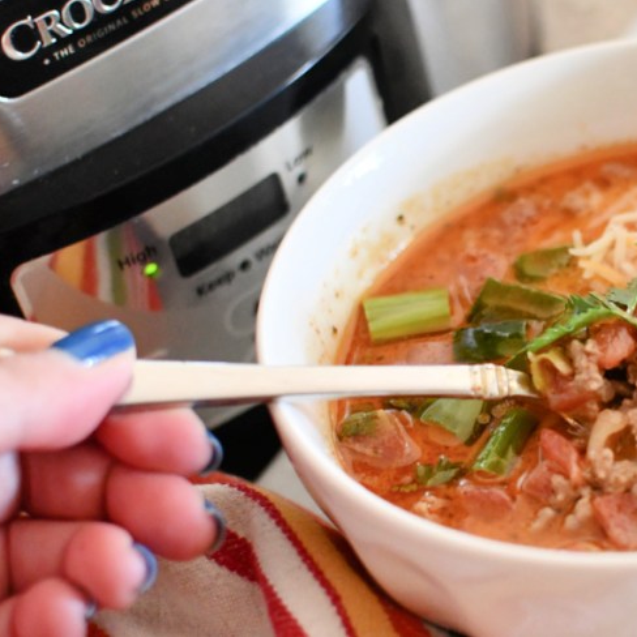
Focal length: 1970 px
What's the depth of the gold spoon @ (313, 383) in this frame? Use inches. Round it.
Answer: ~14 inches.
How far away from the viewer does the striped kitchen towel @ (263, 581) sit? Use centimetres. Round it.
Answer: ~37 centimetres.
